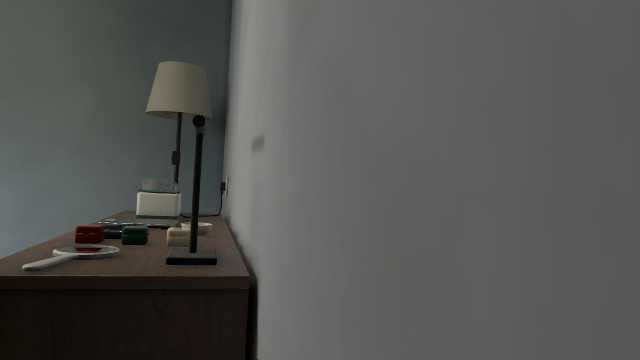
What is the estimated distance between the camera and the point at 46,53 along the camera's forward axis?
2426 mm

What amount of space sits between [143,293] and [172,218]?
0.891 meters

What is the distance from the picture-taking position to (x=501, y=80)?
153 mm

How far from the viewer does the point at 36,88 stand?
241.5 cm

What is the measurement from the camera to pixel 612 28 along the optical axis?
0.111 metres

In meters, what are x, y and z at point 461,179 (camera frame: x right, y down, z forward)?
(0.053, 0.000, 0.173)

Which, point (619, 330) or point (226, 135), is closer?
point (619, 330)

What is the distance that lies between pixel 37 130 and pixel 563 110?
2.779 m

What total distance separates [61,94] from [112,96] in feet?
0.825

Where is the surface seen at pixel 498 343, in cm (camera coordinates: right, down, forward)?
(5.7, 5.2, 14.7)

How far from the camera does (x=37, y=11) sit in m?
2.415

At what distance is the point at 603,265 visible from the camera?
0.361 feet

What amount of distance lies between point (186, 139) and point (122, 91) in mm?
423

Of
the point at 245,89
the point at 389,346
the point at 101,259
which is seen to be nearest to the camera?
the point at 389,346

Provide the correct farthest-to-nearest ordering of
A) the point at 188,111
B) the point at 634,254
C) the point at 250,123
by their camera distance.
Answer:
the point at 188,111 → the point at 250,123 → the point at 634,254

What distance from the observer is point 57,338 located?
2.306 ft

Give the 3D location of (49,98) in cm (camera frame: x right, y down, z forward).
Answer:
(-143.2, -43.1, 243.0)

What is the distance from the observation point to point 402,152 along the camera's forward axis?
227 millimetres

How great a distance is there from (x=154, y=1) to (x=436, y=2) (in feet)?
8.884

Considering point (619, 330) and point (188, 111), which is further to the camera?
point (188, 111)

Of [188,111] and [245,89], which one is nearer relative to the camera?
[245,89]

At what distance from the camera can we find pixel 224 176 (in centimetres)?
238.3

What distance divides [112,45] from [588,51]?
276.2 cm
